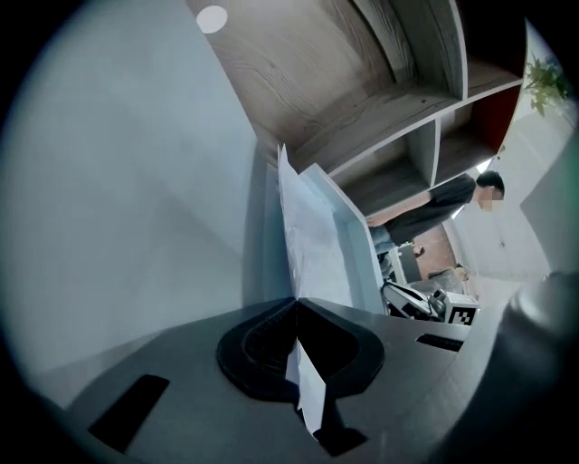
nearer the camera? the spot at (x=242, y=122) or the spot at (x=380, y=285)
a. the spot at (x=242, y=122) b. the spot at (x=380, y=285)
a.
How far does the spot at (x=266, y=140) lie from the point of view of this shot?
a. 0.23 meters b. 0.43 meters
a.
What's the distance to the spot at (x=354, y=124) from the camera position?
a. 0.20 meters b. 0.14 meters
a.
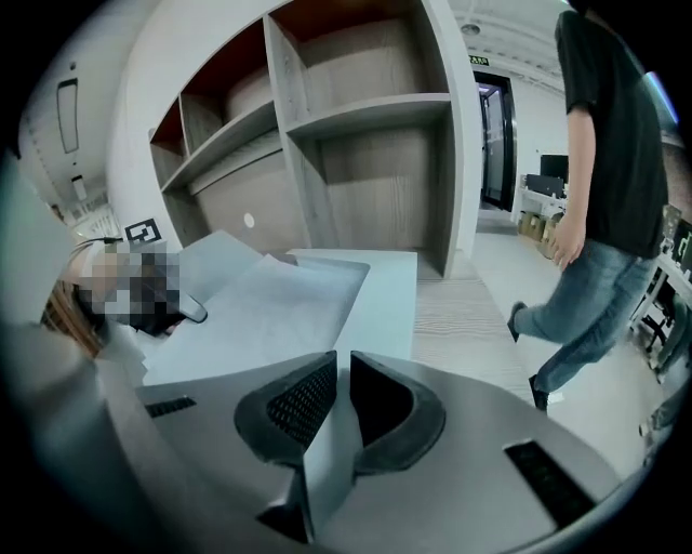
nearer the camera? the spot at (x=487, y=327) or the spot at (x=477, y=365)
a. the spot at (x=477, y=365) b. the spot at (x=487, y=327)
a.
How far does the spot at (x=417, y=243) lie from the point of view of this shot?
a. 0.38 meters b. 0.76 meters c. 1.54 meters d. 0.19 meters
a.
What's the distance to the spot at (x=418, y=269) from the camera position?
a. 0.30 meters b. 0.47 meters
a.
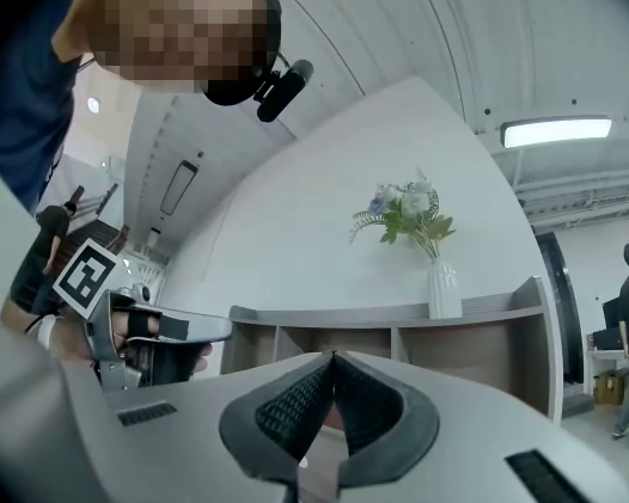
nearer the camera? the spot at (x=280, y=142) or the spot at (x=358, y=142)
a. the spot at (x=358, y=142) b. the spot at (x=280, y=142)
a.
How far does the spot at (x=193, y=367) lie from the point of view of this shot?
a. 0.08 meters b. 0.16 meters
b.
What's the distance to the spot at (x=284, y=175) from the camera position?
a. 2.66 meters b. 1.27 meters c. 0.29 meters d. 0.60 meters
b.
